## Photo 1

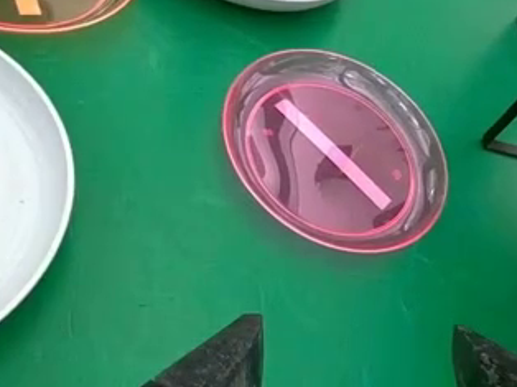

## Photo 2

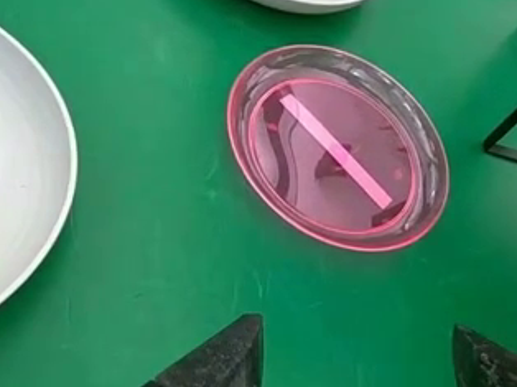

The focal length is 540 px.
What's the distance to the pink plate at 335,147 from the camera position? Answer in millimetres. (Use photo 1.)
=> 351
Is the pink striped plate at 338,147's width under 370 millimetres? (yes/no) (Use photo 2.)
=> Yes
